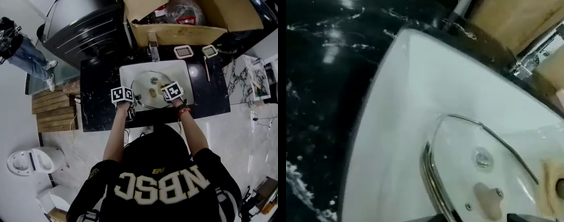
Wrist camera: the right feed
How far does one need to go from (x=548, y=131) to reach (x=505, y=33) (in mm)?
268

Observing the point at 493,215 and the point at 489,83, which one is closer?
the point at 493,215

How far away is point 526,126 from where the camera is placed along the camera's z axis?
1.012ft

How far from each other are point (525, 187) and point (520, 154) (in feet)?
0.295

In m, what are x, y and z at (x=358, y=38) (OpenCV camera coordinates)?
(-0.058, -0.061, 0.130)

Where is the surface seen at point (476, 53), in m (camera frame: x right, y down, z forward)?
(0.069, -0.085, 0.208)

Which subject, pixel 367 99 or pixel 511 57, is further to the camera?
pixel 511 57

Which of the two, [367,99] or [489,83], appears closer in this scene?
[367,99]

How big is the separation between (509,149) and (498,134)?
5.1cm

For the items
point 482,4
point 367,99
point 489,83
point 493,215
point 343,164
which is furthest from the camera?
point 482,4

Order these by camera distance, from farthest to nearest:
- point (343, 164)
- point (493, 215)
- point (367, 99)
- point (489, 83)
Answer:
point (489, 83), point (493, 215), point (367, 99), point (343, 164)

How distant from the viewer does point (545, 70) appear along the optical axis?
0.303m

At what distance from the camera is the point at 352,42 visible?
0.124m

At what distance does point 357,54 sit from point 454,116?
218 mm

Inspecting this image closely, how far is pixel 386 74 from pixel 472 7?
36.4 centimetres

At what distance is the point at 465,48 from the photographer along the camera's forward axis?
207mm

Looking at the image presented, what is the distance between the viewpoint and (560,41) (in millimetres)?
197

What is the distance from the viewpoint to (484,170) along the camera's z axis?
0.276 meters

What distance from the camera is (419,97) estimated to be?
0.876 ft

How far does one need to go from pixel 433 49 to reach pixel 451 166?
18.7 centimetres

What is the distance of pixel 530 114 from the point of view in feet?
0.925

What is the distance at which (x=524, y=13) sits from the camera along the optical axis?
0.237 meters

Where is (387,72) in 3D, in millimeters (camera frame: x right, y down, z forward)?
(-37, -38, 157)
